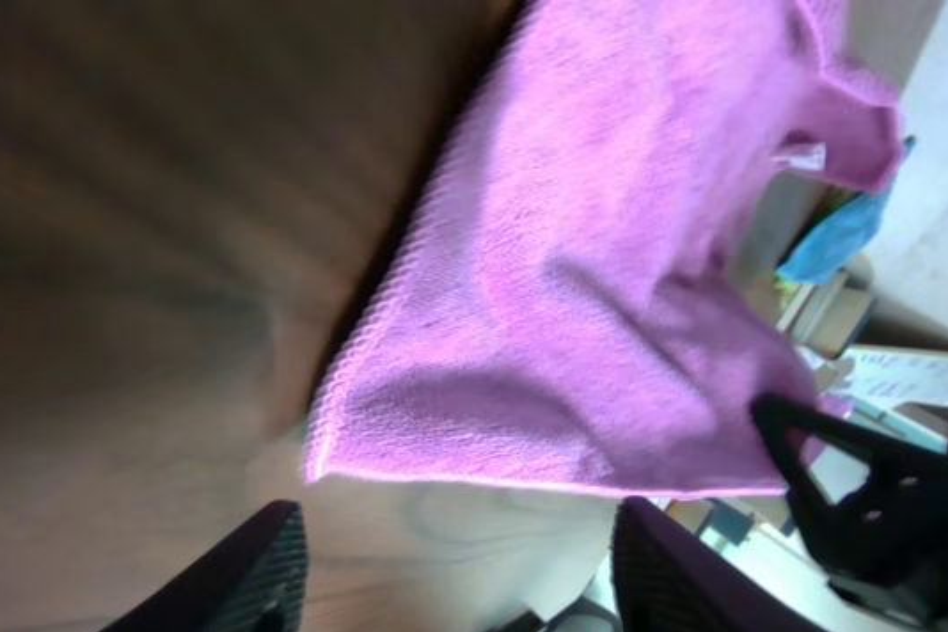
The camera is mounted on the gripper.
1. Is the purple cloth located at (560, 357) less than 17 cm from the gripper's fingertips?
Yes
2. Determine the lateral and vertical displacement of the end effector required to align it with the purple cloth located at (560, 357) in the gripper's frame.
3.8 cm right, then 2.5 cm down
